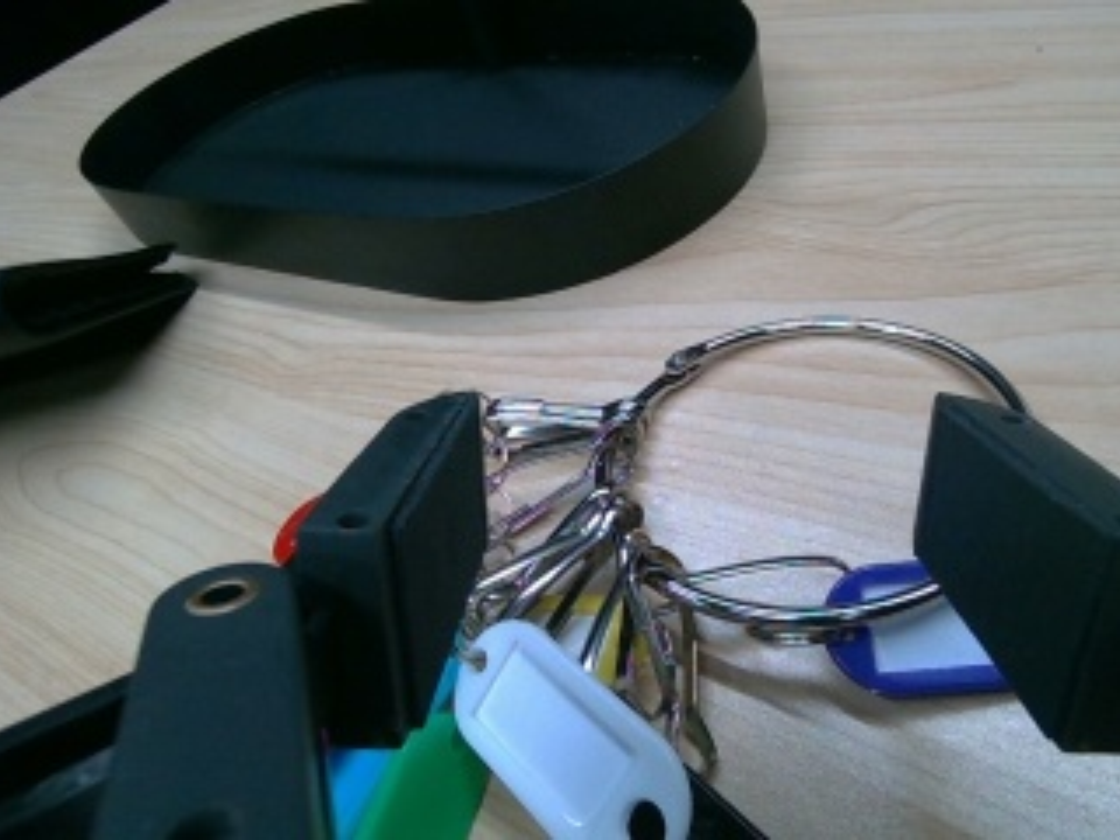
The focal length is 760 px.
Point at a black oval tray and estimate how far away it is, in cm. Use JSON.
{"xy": [463, 148], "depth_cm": 29.8}
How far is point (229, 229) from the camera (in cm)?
25.9
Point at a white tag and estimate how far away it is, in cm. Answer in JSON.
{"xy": [586, 764], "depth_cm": 11.0}
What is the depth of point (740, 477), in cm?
16.3
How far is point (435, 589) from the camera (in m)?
0.079
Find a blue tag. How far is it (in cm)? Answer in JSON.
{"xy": [915, 656], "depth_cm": 12.2}
